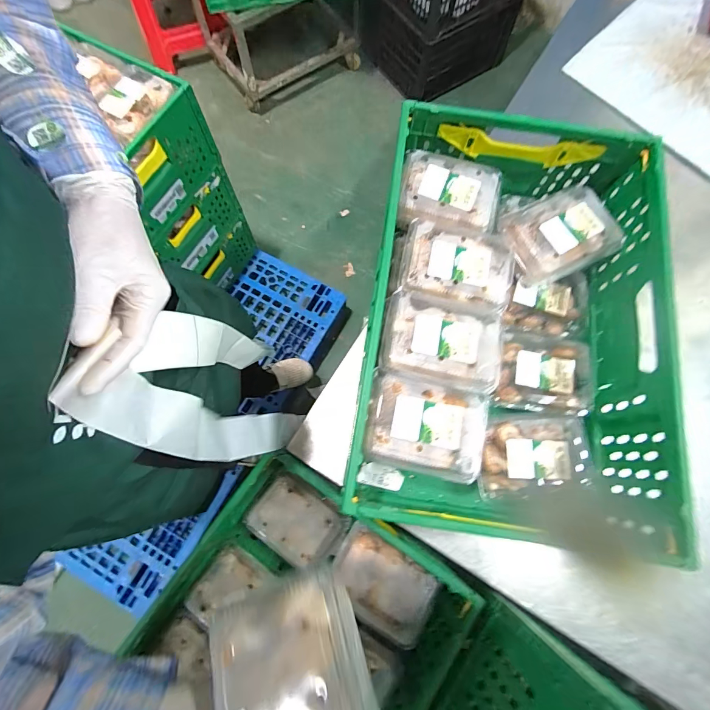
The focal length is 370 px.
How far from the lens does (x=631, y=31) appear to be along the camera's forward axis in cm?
94.1

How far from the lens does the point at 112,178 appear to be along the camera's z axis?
26.2 cm

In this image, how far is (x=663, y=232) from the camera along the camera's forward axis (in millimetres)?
546

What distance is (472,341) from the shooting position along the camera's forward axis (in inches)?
20.79

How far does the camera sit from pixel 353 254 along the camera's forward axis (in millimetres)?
1607

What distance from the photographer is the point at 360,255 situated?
63.05 inches

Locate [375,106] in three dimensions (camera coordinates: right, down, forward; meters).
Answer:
(0.102, -1.242, 1.829)

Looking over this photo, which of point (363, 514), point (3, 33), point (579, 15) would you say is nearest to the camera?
point (3, 33)

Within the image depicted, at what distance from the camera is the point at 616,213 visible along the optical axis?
24.50 inches

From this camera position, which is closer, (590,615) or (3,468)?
(3,468)

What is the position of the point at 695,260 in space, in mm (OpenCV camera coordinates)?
(716, -199, 770)

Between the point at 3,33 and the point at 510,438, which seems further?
the point at 510,438

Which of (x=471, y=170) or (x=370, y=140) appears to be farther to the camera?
(x=370, y=140)

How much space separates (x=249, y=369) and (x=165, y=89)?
744mm

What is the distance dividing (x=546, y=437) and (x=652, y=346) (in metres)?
0.191

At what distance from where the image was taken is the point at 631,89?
897 mm

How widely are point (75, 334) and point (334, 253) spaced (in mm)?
1448

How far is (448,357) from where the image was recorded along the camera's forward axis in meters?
0.516

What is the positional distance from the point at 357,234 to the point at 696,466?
4.485ft

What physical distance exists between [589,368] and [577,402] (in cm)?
6.2

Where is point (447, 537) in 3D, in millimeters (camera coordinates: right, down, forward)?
(155, 306, 613)

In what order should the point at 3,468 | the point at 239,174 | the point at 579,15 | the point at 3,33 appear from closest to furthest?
the point at 3,468, the point at 3,33, the point at 579,15, the point at 239,174

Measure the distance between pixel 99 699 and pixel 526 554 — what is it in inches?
23.56
